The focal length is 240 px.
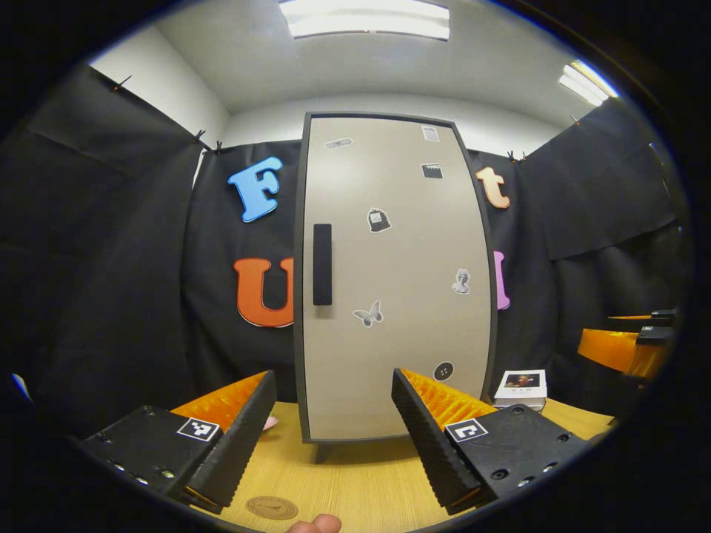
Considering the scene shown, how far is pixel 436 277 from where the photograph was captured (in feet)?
1.442

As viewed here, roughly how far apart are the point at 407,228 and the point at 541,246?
41.93 inches

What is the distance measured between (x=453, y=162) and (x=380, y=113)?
0.237m

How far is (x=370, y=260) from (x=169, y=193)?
100.7 cm

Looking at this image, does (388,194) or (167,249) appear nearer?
(388,194)

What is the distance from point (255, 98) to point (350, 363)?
102.44 inches

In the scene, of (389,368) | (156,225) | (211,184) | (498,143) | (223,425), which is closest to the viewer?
(223,425)

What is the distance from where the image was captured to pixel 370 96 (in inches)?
64.77

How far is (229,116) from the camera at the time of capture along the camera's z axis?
1680 millimetres

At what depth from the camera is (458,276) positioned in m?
0.444

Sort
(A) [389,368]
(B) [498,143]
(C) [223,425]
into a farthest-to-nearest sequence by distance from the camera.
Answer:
(B) [498,143] → (A) [389,368] → (C) [223,425]

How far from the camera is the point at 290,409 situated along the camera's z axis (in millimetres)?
736

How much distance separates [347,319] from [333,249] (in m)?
0.147

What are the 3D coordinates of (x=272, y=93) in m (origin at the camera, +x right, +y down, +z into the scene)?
(-0.760, -1.919, 1.608)

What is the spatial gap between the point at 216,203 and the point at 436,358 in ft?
3.801

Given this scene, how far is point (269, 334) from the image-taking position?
2.892ft

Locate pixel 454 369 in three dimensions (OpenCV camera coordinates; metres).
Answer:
(0.204, 0.235, 0.411)

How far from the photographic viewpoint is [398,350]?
1.349 feet

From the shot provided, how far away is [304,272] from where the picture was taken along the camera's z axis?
1.371 feet

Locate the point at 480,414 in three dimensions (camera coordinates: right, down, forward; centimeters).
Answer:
(6.2, 8.0, 8.1)

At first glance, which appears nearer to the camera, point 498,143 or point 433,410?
point 433,410

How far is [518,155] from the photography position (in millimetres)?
1249

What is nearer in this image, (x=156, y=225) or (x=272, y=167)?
(x=156, y=225)
